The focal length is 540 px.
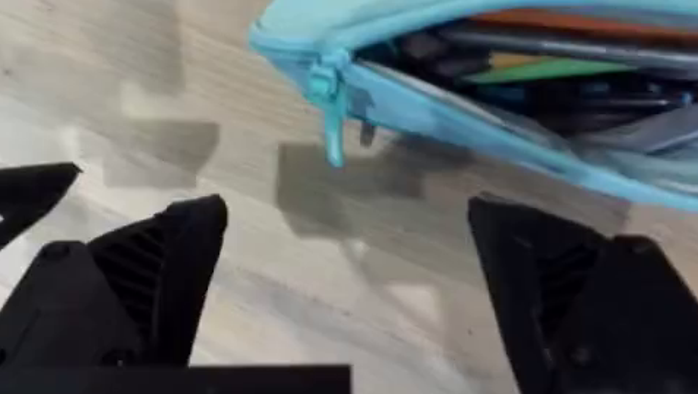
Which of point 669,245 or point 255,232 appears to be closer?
point 669,245

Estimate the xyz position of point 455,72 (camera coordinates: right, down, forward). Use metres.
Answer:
(0.049, -0.057, 0.244)

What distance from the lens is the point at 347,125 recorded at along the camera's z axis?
302 millimetres

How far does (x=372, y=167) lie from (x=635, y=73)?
13.8 cm

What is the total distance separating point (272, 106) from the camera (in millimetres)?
309

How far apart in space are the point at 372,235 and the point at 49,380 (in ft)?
0.732

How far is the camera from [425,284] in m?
0.314

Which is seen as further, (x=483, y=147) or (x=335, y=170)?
(x=335, y=170)

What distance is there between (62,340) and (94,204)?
26.2 cm

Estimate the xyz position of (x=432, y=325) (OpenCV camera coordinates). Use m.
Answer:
(0.049, 0.075, 0.319)

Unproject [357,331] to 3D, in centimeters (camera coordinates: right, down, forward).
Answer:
(0.5, 8.2, 33.1)

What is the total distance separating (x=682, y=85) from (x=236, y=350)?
11.49 inches

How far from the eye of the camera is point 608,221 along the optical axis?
0.283 m

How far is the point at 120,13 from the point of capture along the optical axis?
318 mm

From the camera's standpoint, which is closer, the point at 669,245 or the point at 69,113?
the point at 669,245

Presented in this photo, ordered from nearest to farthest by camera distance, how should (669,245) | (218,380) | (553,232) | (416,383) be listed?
1. (218,380)
2. (553,232)
3. (669,245)
4. (416,383)

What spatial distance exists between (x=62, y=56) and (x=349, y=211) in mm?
208

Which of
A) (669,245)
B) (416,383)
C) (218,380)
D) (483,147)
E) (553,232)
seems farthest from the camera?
(416,383)

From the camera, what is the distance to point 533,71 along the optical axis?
241 mm

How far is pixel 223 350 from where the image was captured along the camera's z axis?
357 millimetres

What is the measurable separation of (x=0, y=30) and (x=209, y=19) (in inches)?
5.88

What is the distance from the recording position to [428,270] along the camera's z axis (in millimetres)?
311

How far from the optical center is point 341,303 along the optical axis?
0.329 meters
